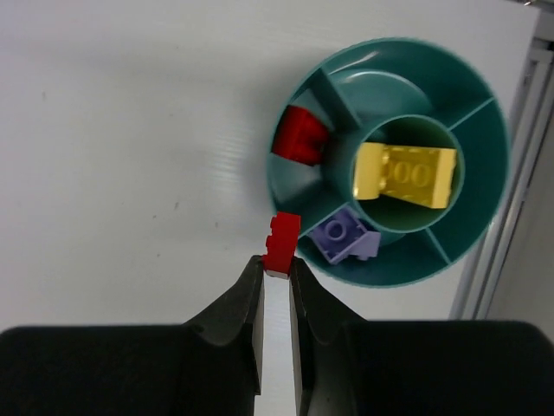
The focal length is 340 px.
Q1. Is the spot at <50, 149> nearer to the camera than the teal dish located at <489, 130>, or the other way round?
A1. The teal dish located at <489, 130> is the nearer one.

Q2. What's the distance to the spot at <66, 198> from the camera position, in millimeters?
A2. Close to 286mm.

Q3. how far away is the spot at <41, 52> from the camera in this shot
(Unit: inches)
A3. The camera is 10.3in from the spot at <41, 52>.

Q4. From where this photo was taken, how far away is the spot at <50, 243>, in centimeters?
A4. It's 29.4cm away.

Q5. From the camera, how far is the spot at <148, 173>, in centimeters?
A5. It's 28.6cm away.

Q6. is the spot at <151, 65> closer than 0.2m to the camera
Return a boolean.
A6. False

